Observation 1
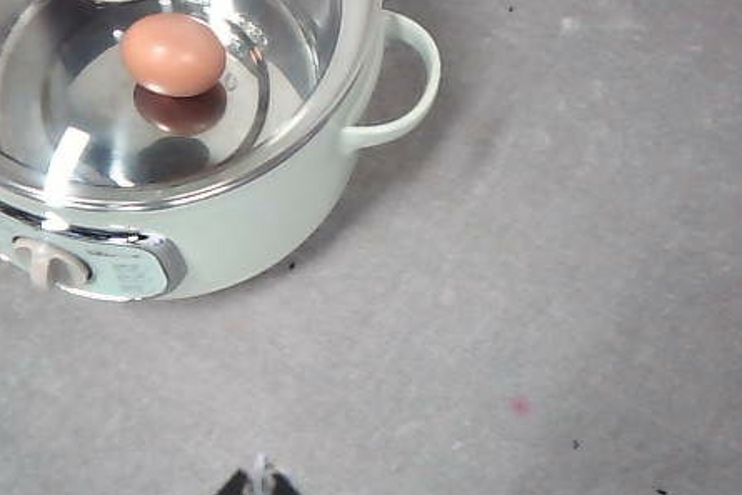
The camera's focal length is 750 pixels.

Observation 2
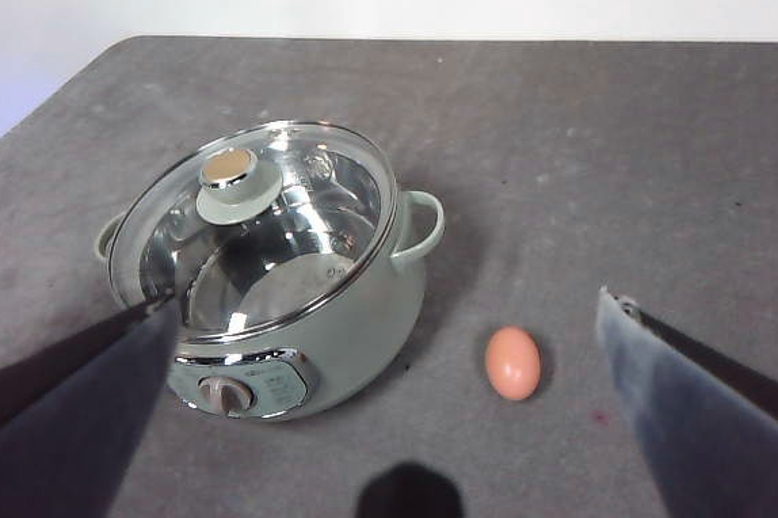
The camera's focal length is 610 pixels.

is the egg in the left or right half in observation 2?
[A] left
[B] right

[B] right

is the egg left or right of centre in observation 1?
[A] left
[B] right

[A] left

